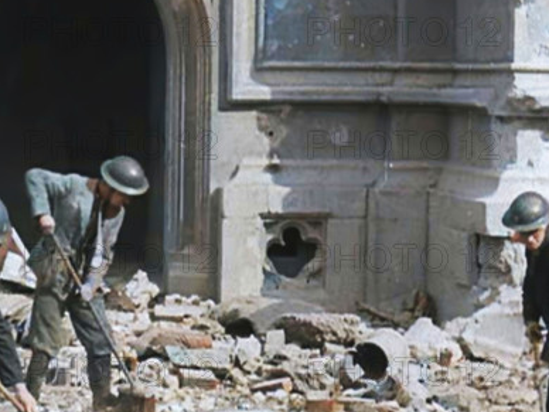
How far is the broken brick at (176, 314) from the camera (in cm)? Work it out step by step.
Edges: (149, 313), (203, 313)
Physical size ≈ 38.3 cm
Apparent size = 203 - 149 = 54 px
Focal length ≈ 2150 px
Distance = focal length × physical size / apparent size = 2150 × 38.3 / 54 = 1524.9 cm
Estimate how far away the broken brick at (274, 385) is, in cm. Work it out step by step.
Edges: (250, 386), (293, 385)
Physical size ≈ 25.6 cm
Apparent size = √((293 - 250)² + (386 - 385)²) = 43 px
Distance = focal length × physical size / apparent size = 2150 × 25.6 / 43 = 1280.0 cm
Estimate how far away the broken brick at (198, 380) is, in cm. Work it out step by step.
Edges: (177, 376), (219, 381)
Physical size ≈ 25.4 cm
Apparent size = √((219 - 177)² + (381 - 376)²) = 42 px
Distance = focal length × physical size / apparent size = 2150 × 25.4 / 42 = 1300.2 cm
